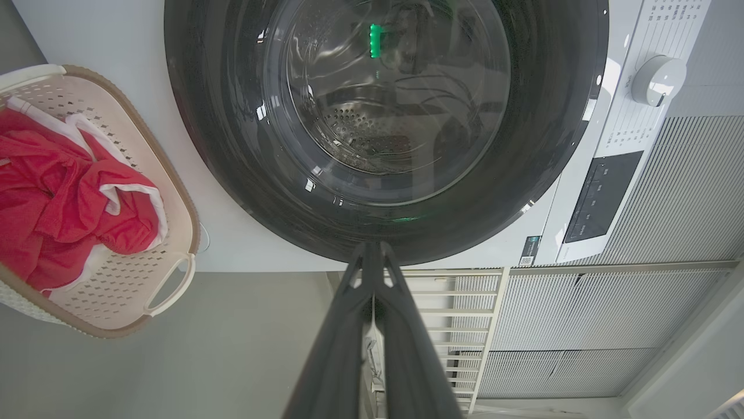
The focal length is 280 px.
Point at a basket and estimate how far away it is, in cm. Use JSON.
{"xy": [104, 307], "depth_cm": 34.7}
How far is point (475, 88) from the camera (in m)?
0.343
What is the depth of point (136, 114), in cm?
35.7
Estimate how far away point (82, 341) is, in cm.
38.9
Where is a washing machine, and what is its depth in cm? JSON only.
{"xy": [432, 125], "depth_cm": 38.2}
